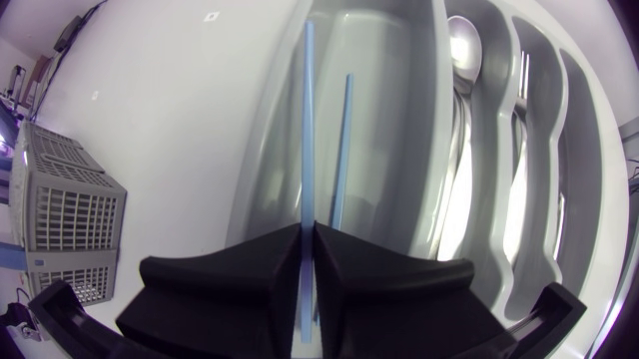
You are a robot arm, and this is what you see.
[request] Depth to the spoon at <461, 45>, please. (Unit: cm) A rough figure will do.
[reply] 12 centimetres.
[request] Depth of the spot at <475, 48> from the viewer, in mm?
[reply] 125 millimetres.
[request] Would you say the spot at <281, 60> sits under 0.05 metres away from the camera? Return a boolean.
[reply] False
